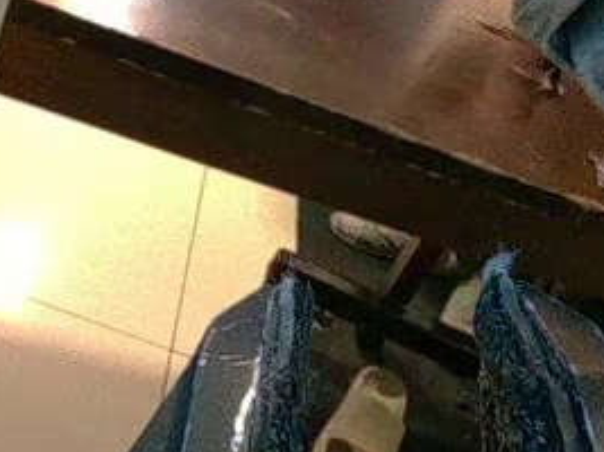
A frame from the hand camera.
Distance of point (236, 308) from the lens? It's 10 centimetres away.
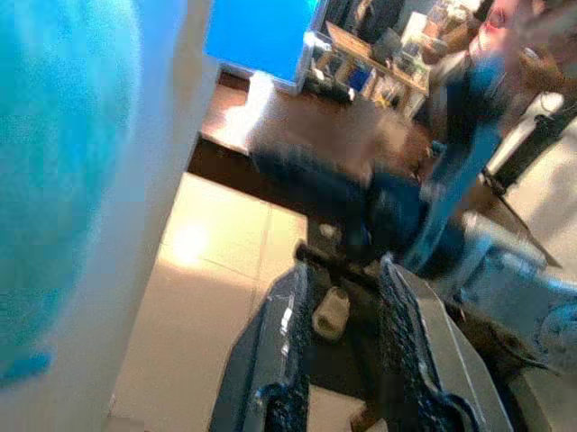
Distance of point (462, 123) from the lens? It's 18 centimetres away.
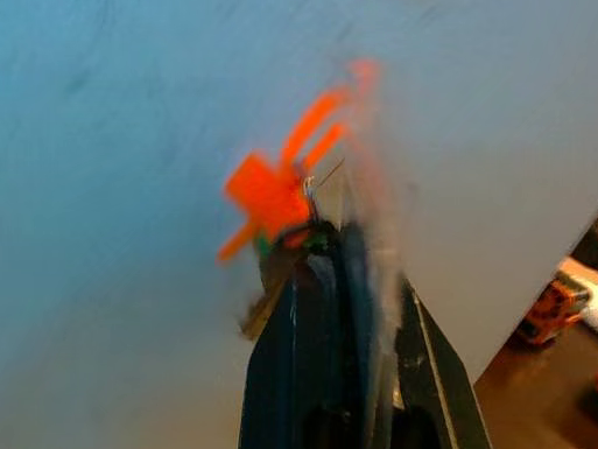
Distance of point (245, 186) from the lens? It's 13 centimetres away.
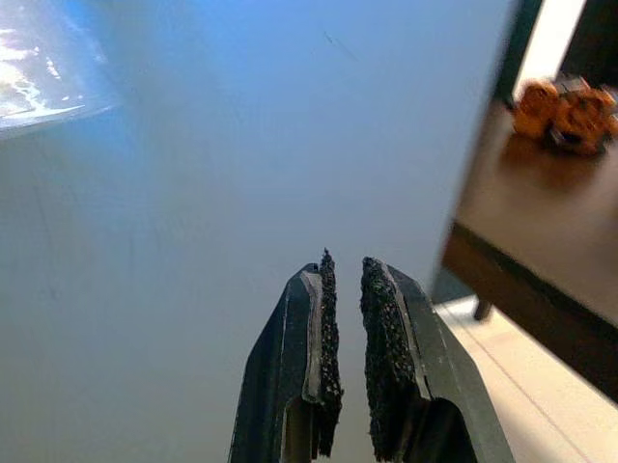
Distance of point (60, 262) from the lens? It's 26 centimetres away.
